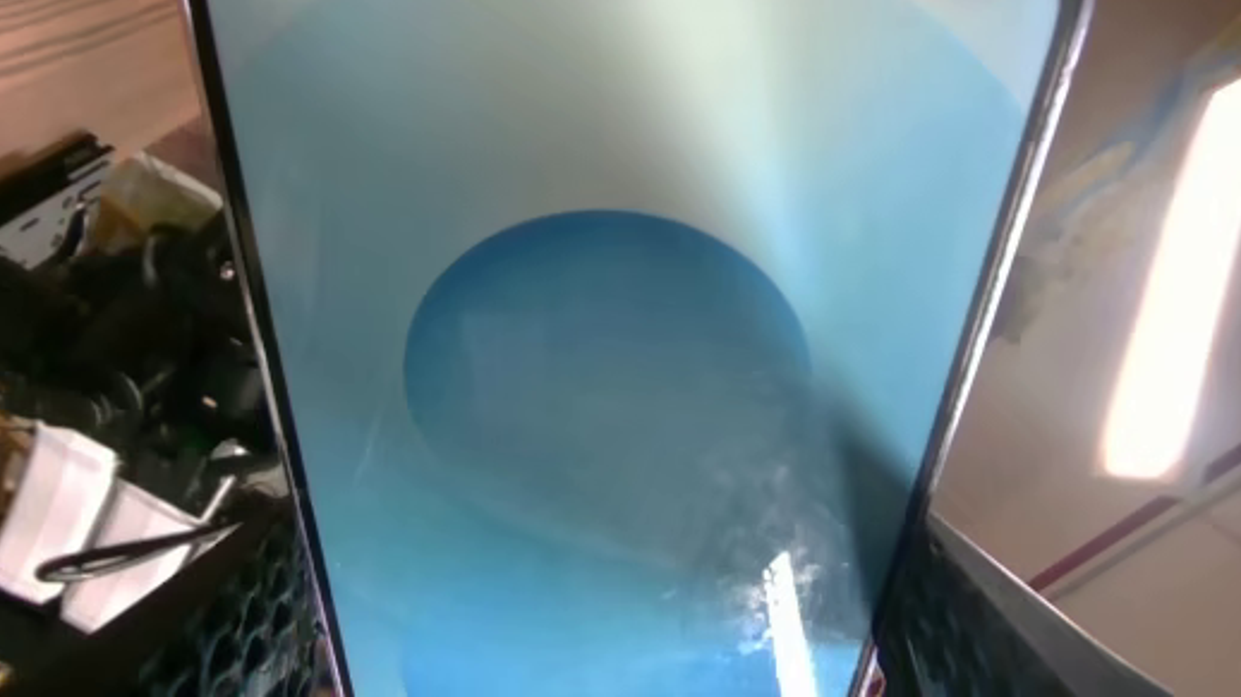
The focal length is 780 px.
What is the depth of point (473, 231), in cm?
7.2
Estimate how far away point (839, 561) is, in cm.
8.8
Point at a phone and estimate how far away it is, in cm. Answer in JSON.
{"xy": [633, 118], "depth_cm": 6.6}
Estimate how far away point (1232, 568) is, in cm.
187.0
